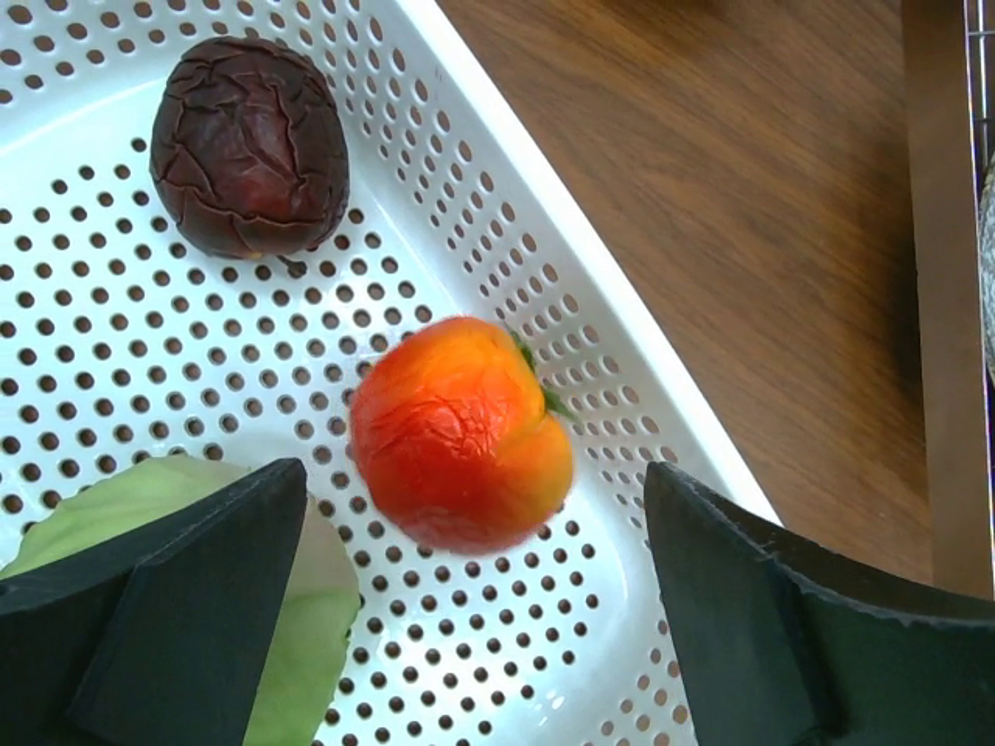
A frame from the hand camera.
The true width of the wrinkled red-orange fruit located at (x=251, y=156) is 5.8 cm.
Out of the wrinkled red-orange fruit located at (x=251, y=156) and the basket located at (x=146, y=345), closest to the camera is the wrinkled red-orange fruit.
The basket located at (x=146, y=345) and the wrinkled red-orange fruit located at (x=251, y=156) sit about 9.2 cm from each other.
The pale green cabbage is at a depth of 16.0 cm.
